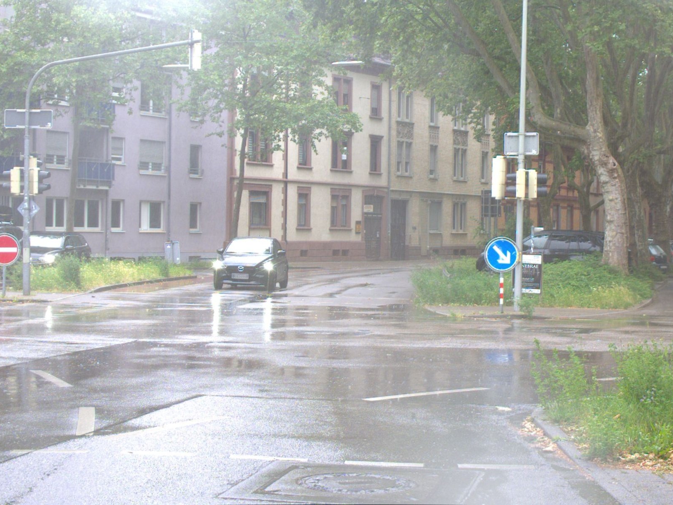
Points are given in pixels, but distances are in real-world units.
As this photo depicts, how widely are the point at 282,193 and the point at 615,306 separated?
45546 mm

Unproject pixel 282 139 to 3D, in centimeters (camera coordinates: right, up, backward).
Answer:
(-287, 590, -7605)

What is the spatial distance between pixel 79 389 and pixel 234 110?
35495 millimetres

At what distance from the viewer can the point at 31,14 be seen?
187 ft

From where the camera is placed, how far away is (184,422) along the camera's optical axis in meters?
10.8

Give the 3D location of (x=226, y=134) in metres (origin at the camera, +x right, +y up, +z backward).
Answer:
(-5.47, 5.88, -72.06)

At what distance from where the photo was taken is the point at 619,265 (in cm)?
3629

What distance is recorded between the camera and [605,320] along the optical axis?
2733 centimetres

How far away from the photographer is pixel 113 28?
51.6m

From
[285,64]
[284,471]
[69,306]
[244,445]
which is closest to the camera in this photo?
[284,471]

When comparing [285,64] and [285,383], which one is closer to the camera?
[285,383]

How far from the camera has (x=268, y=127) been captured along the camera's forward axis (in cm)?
7075

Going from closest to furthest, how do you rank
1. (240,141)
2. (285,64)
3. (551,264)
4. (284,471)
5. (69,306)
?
(284,471), (69,306), (551,264), (285,64), (240,141)

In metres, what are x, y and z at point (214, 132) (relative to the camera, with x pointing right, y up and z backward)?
(-6.03, 5.88, -71.01)

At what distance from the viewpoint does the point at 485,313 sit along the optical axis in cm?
2779

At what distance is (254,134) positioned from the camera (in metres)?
73.7

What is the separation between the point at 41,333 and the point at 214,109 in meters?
35.6

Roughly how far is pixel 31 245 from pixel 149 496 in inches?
890

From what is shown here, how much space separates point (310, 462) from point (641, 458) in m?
2.15

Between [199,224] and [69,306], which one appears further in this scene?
[199,224]

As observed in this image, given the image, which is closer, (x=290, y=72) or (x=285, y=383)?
(x=285, y=383)

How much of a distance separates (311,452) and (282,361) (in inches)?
236

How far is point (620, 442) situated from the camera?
9371 mm
